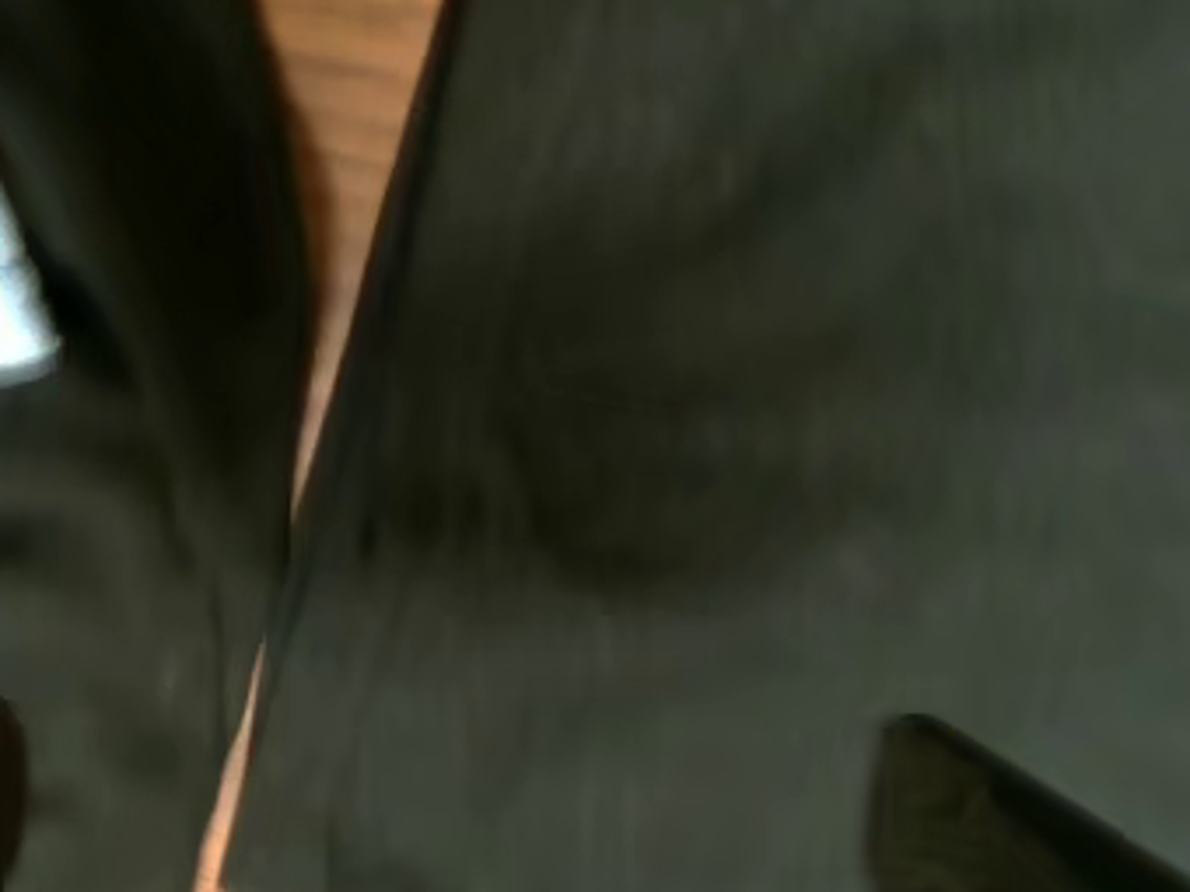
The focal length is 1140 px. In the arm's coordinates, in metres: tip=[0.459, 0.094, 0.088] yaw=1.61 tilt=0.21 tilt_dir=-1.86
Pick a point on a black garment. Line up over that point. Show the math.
Black garment: at (960, 372)
Going straight down, the gripper lands at: (566, 346)
Gap right in the image ≈ 0.059 m
Gap up in the image ≈ 0.002 m
Image right, in the arm's axes = (cos(yaw), sin(yaw)) = (cos(1.61), sin(1.61)) = (-0.039, 0.999)
Image up, in the arm's axes = (-sin(yaw), cos(yaw)) = (-0.999, -0.039)
Move = gap right × image right + gap up × image up = 0.059 × (-0.039, 0.999) + 0.002 × (-0.999, -0.039) = (-0.004, 0.059) m
Target = tip + move = (0.459, 0.094) + (-0.004, 0.059) = (0.455, 0.153) m
Distance to move = √((-0.004)² + 0.059²) = 0.059 m
Lined up already (within 0.02 m)? 0.059 ≥ 0.02, so no
